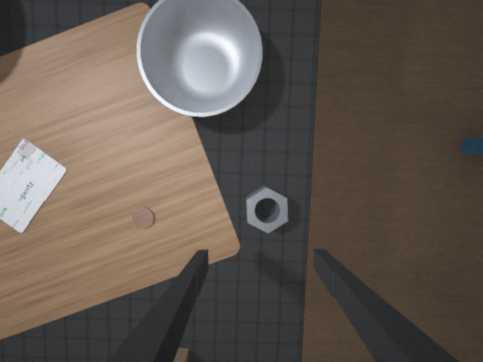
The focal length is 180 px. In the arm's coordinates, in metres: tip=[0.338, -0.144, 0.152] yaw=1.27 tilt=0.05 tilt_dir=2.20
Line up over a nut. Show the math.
Nut: at (272, 219)
Going straight down, the gripper lands at: (254, 232)
Error right in the picture ≈ 0.017 m
Error up in the picture ≈ 0.018 m
Picture right, in the arm's axes = (cos(yaw), sin(yaw)) = (cos(1.27), sin(1.27)) = (0.296, 0.955)
Picture up, in the arm's axes = (-sin(yaw), cos(yaw)) = (-0.955, 0.296)
Move = error right · picture right + error up · picture up = 0.017 · (0.296, 0.955) + 0.018 · (-0.955, 0.296) = (-0.012, 0.022) m
Target = tip + move = (0.338, -0.144) + (-0.012, 0.022) = (0.326, -0.122) m
Distance to move = √((-0.012)² + 0.022²) = 0.025 m
Already lined up (within 0.02 m)? 0.025 ≥ 0.02, so no
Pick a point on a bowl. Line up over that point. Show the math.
Bowl: at (199, 54)
Going straight down, the gripper lands at: (254, 232)
Error right in the picture ≈ -0.052 m
Error up in the picture ≈ 0.183 m
Picture right, in the arm's axes = (cos(yaw), sin(yaw)) = (cos(1.27), sin(1.27)) = (0.296, 0.955)
Picture up, in the arm's axes = (-sin(yaw), cos(yaw)) = (-0.955, 0.296)
Move = error right · picture right + error up · picture up = -0.052 · (0.296, 0.955) + 0.183 · (-0.955, 0.296) = (-0.190, 0.005) m
Target = tip + move = (0.338, -0.144) + (-0.190, 0.005) = (0.148, -0.139) m
Distance to move = √((-0.190)² + 0.005²) = 0.190 m
Already lined up (within 0.02 m)? 0.190 ≥ 0.02, so no
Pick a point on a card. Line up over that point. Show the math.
Card: at (26, 184)
Going straight down, the gripper lands at: (254, 232)
Error right in the picture ≈ -0.237 m
Error up in the picture ≈ 0.058 m
Picture right, in the arm's axes = (cos(yaw), sin(yaw)) = (cos(1.27), sin(1.27)) = (0.296, 0.955)
Picture up, in the arm's axes = (-sin(yaw), cos(yaw)) = (-0.955, 0.296)
Move = error right · picture right + error up · picture up = -0.237 · (0.296, 0.955) + 0.058 · (-0.955, 0.296) = (-0.126, -0.209) m
Target = tip + move = (0.338, -0.144) + (-0.126, -0.209) = (0.212, -0.353) m
Distance to move = √((-0.126)² + (-0.209)²) = 0.244 m
Already lined up (within 0.02 m)? 0.244 ≥ 0.02, so no
